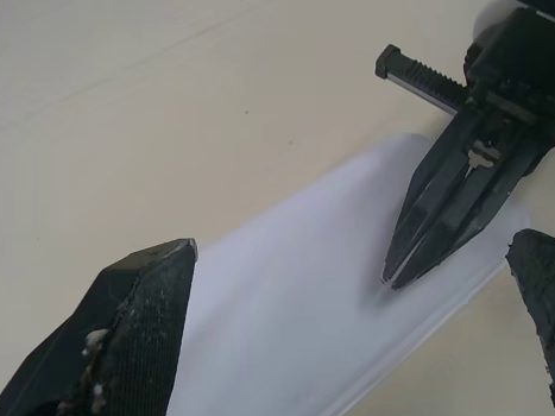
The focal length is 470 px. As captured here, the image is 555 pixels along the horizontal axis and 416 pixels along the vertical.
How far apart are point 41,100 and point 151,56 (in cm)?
8.0

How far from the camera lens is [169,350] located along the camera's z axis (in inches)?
3.38

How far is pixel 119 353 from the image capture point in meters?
0.066

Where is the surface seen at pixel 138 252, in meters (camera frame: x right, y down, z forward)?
(-0.026, 0.009, 0.092)

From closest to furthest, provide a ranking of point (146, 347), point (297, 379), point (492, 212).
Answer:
point (146, 347)
point (492, 212)
point (297, 379)

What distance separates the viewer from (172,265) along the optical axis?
0.298 feet

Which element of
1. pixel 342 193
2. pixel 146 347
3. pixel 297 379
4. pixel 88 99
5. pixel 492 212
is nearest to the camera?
pixel 146 347

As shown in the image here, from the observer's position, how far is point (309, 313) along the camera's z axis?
8.19 inches

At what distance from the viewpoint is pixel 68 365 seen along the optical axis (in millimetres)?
61

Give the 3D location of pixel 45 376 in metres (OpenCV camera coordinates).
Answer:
(-0.029, 0.021, 0.061)

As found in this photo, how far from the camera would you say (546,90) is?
0.449 ft

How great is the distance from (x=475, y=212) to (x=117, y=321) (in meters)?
0.122

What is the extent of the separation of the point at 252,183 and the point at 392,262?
0.122m

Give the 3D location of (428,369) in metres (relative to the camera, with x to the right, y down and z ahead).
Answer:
(0.064, 0.068, 0.192)

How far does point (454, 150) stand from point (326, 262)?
91 mm

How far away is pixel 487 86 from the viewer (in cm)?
14.5

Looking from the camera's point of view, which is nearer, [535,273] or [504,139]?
[535,273]

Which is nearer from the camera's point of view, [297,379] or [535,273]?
[535,273]

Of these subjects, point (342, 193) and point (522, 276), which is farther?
point (342, 193)

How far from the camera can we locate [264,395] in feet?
0.616

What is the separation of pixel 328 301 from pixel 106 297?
0.150m

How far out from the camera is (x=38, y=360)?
6.3 centimetres
